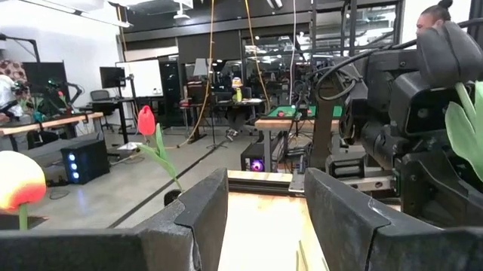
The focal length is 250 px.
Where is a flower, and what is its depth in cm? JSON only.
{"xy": [146, 125], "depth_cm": 42.8}
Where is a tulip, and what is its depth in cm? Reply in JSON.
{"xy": [23, 180], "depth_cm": 18.3}
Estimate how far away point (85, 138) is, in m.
3.396
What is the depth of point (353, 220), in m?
0.067
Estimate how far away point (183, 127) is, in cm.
557.2
